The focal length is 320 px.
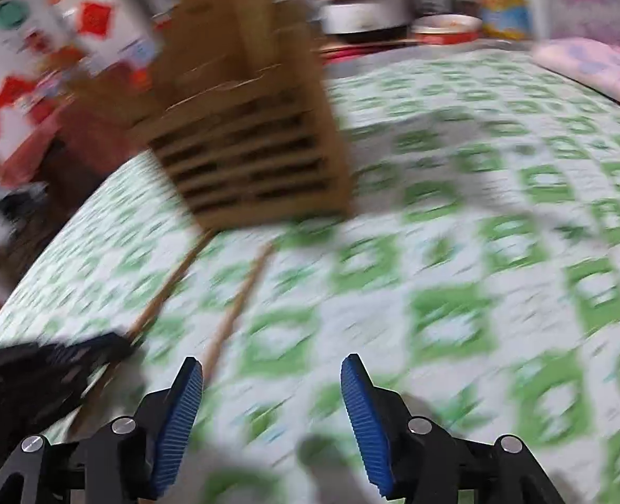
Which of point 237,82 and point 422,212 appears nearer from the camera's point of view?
point 237,82

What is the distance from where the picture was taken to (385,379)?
5.48 inches

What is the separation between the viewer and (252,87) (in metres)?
0.175

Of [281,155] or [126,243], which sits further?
[126,243]

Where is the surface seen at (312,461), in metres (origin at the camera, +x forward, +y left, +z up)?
(0.121, -0.004, -0.091)

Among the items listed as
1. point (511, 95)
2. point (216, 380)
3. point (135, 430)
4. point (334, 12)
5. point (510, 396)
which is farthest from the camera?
point (334, 12)

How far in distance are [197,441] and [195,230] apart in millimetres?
183

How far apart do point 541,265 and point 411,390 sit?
0.104m

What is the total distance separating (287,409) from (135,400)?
0.106m

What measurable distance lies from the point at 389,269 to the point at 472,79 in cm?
35.8

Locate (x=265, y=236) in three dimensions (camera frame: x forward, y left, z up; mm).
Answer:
(248, 34, 12)

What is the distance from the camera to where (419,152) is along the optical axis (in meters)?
0.264

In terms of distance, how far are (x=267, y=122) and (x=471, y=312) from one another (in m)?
0.162

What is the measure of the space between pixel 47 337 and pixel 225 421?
266mm

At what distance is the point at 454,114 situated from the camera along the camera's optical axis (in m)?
0.298

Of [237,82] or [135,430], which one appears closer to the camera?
[135,430]

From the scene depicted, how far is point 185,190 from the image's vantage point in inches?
9.57

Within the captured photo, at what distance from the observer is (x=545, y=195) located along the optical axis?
0.182 metres

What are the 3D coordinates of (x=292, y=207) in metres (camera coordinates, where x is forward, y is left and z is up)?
(0.235, 0.012, 0.033)

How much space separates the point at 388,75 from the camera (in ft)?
1.480

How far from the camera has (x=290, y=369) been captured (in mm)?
159

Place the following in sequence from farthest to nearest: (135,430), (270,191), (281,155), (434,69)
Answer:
(434,69)
(270,191)
(281,155)
(135,430)

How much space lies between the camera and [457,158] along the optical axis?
241mm
